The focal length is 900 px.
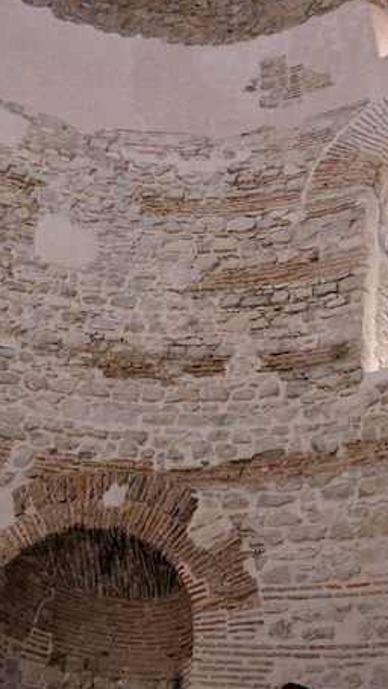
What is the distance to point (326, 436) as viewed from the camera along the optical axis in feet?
20.4

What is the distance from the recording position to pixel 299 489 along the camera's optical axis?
6119 millimetres

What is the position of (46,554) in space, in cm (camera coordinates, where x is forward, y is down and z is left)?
(655, 151, 106)

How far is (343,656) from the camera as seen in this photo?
17.6 ft

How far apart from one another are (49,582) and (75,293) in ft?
7.46

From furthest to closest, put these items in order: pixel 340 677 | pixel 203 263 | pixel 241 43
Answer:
pixel 241 43, pixel 203 263, pixel 340 677

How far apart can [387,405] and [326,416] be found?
0.46 m

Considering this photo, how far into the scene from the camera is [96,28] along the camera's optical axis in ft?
30.1

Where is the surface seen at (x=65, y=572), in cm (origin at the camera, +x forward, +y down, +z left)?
(671, 168, 94)

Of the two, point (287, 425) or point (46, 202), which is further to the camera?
point (46, 202)

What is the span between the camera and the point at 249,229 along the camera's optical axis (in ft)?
25.0

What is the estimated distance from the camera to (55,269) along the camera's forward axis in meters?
7.49

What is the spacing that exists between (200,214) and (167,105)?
1.50 metres

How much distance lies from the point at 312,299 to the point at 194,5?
418cm

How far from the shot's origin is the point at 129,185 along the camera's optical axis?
8.10 metres

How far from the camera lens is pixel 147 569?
21.7 feet

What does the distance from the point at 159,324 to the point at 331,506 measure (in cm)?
219

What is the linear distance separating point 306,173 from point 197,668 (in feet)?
13.6

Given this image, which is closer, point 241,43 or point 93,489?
point 93,489

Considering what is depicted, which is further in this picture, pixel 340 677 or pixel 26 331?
pixel 26 331

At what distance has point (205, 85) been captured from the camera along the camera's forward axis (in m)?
8.80

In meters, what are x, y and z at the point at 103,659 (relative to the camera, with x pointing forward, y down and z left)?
(6.80, 2.34, 0.67)

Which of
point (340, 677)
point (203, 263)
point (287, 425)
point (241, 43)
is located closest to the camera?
point (340, 677)
